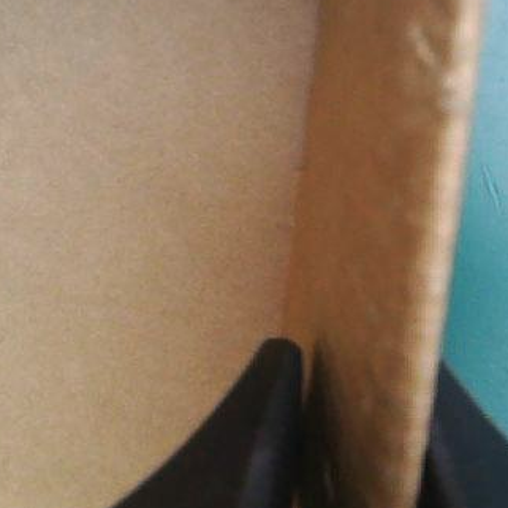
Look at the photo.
Distance between end-effector fingertips and the box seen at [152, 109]?
Answer: about 0.093 m
